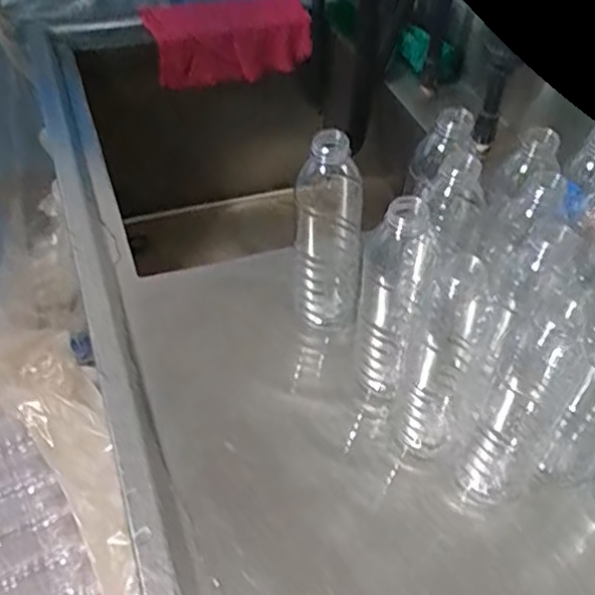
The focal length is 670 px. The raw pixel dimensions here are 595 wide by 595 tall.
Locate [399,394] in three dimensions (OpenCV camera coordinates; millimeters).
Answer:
(84, 80, 558)

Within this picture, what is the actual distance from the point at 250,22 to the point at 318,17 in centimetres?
11.7

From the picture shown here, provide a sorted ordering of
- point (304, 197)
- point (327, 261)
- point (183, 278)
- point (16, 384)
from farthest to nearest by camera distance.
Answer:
point (16, 384), point (183, 278), point (327, 261), point (304, 197)

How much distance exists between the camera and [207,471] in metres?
0.56

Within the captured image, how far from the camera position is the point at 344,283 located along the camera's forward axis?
2.170ft

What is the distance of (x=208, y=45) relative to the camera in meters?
1.08

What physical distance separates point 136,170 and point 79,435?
17.81 inches

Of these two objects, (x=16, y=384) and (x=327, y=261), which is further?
(x=16, y=384)

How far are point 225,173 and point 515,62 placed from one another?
585 millimetres

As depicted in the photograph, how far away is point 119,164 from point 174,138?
109mm

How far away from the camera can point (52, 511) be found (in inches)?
39.62

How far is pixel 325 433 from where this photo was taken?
615 millimetres

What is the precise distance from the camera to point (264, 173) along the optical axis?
1312 millimetres

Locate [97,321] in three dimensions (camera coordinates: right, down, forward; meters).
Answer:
(-0.196, 0.023, 0.661)

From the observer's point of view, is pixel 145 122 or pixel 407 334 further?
pixel 145 122

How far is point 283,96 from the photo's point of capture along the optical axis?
1.22 metres

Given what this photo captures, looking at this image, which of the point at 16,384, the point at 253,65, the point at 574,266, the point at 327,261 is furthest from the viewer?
the point at 253,65

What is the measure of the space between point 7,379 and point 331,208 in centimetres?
62.0

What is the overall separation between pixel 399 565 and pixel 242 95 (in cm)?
86.6

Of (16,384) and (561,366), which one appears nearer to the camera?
(561,366)

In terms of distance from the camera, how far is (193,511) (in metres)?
0.53

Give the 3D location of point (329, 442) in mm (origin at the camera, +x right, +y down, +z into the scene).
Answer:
(29, 131, 611)

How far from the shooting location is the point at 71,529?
0.99 metres
